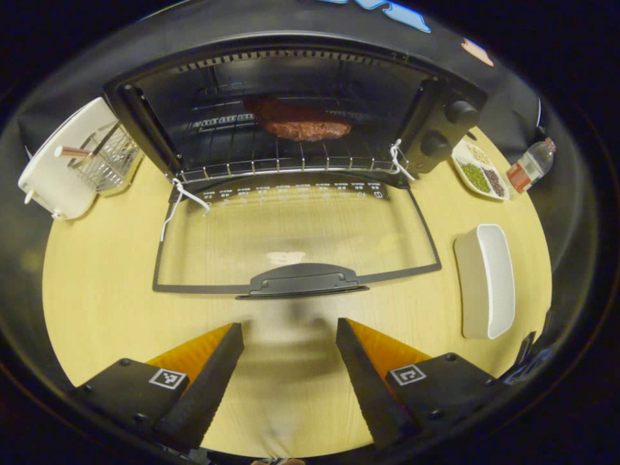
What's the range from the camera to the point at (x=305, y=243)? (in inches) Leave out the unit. 8.4
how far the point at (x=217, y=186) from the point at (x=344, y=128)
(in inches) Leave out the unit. 6.3
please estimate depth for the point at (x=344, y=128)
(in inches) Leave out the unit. 7.5
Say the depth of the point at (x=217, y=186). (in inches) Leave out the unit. 8.6
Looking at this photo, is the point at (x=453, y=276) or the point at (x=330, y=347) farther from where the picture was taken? point at (x=453, y=276)
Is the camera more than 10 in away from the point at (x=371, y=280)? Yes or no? No
